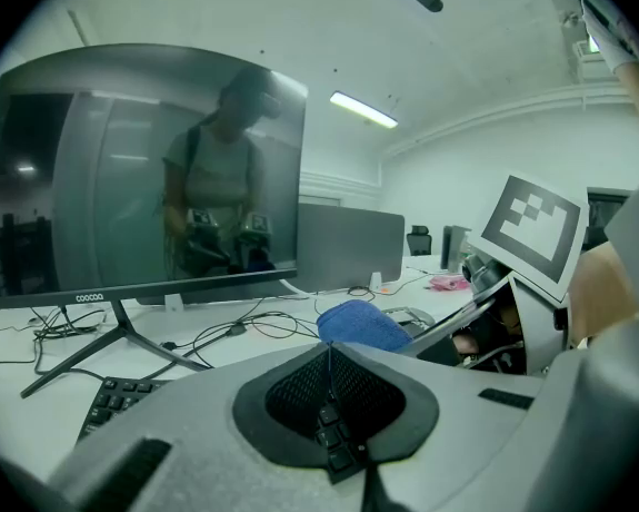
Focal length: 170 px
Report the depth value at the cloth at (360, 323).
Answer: 16.0 centimetres
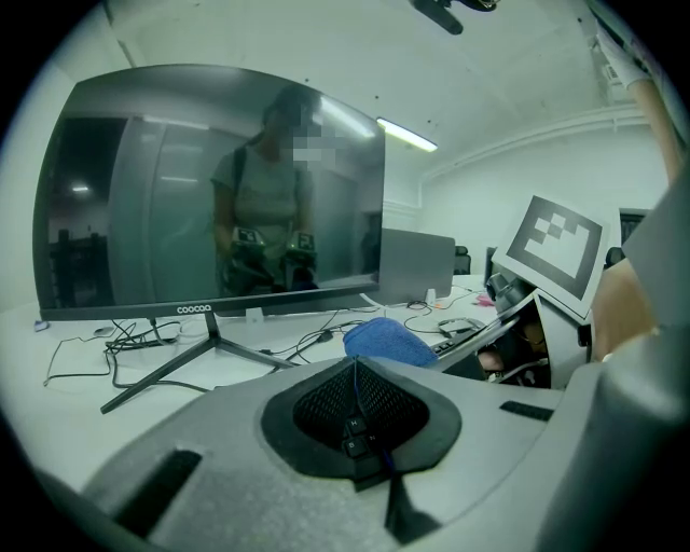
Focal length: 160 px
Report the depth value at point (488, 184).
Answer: 207.6 centimetres
